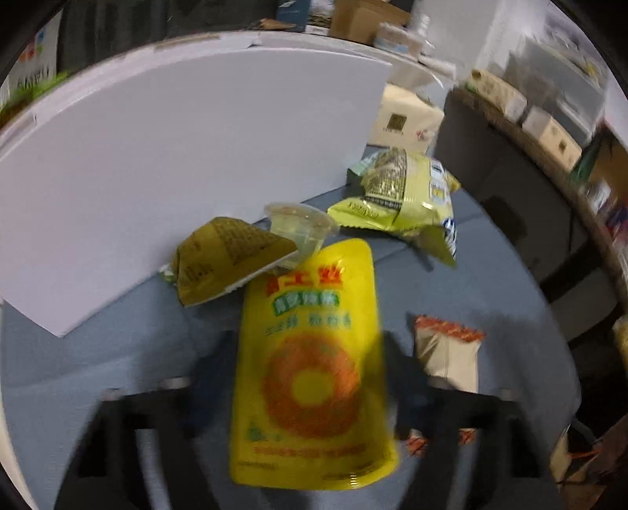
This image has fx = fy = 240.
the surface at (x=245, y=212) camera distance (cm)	16
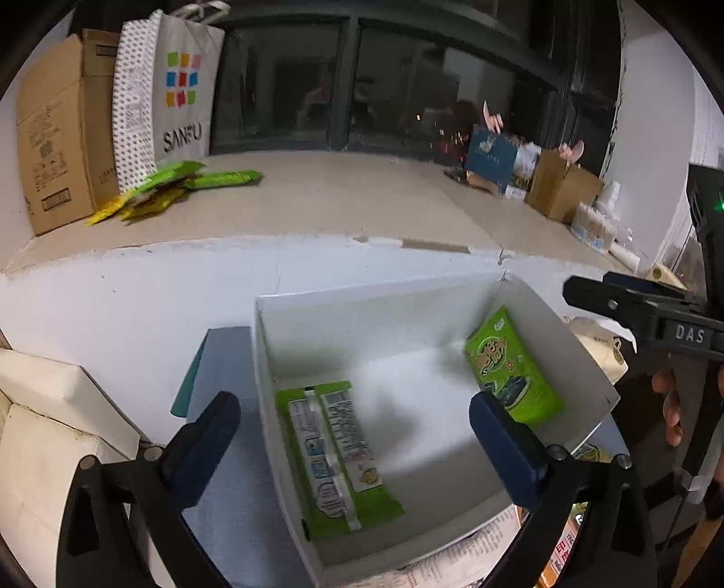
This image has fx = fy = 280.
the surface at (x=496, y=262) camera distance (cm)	33
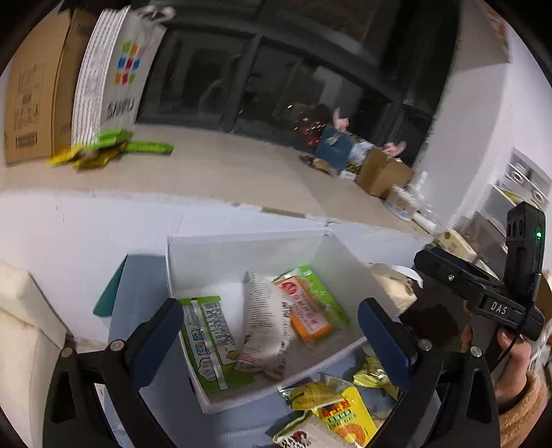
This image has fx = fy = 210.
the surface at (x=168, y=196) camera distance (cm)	30
